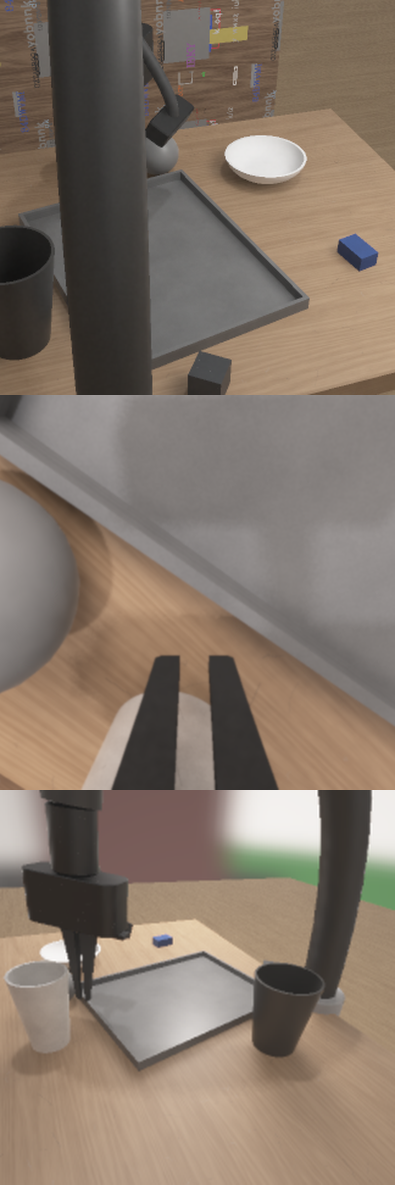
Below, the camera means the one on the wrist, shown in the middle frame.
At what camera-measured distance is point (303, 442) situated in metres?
0.096

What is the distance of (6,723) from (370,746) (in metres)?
0.149

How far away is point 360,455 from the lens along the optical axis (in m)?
0.096

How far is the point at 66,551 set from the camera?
0.091 m

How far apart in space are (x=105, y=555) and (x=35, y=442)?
3.6cm

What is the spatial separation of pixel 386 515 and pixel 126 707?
10.8 centimetres

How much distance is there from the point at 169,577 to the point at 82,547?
0.029 m

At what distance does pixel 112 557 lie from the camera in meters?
0.117

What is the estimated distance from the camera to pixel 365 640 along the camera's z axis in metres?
0.123

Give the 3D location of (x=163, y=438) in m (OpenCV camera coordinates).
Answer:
(-0.009, -0.040, 0.097)

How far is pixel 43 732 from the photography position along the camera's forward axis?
0.157m

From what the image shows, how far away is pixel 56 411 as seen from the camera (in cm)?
9.5

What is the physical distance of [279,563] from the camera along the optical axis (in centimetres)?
11.2

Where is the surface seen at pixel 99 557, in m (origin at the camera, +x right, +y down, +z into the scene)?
(-0.031, -0.011, 0.117)

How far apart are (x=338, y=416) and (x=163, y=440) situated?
44 mm

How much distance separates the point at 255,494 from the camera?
0.336ft

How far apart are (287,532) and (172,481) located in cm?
3.5

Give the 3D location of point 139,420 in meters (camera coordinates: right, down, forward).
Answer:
(-0.015, -0.044, 0.095)
